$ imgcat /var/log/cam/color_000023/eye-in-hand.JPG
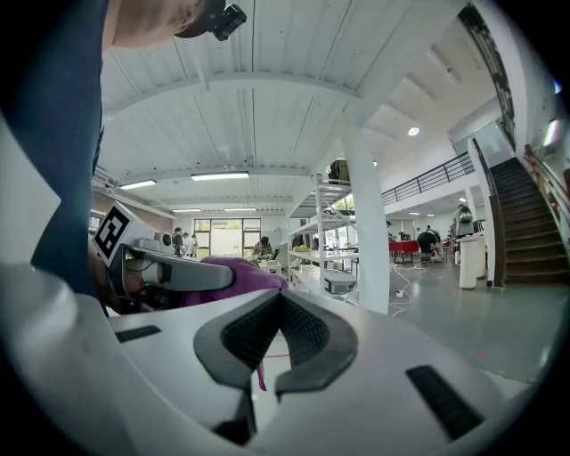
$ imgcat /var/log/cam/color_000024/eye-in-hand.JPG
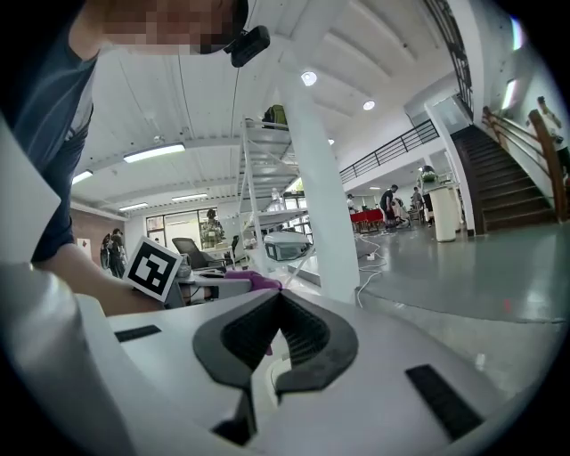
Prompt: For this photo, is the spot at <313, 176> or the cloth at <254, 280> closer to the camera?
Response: the cloth at <254, 280>

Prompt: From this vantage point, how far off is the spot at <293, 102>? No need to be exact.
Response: 1.0 meters

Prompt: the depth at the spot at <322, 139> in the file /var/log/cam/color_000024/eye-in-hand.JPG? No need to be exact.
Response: 1.0 meters

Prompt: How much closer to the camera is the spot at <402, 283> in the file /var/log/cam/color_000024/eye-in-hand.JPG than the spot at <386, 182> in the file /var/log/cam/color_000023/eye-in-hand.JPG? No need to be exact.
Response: 5.3 meters

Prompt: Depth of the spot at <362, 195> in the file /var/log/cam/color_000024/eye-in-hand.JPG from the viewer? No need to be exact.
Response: 7.2 meters

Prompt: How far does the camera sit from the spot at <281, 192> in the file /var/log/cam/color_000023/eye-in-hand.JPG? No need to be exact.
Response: 4.4 meters

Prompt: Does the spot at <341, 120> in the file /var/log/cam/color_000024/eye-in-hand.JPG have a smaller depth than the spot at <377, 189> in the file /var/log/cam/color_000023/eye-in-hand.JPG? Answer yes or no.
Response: no

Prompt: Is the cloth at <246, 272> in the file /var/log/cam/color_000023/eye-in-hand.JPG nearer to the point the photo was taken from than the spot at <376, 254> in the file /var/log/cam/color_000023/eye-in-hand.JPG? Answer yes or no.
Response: yes

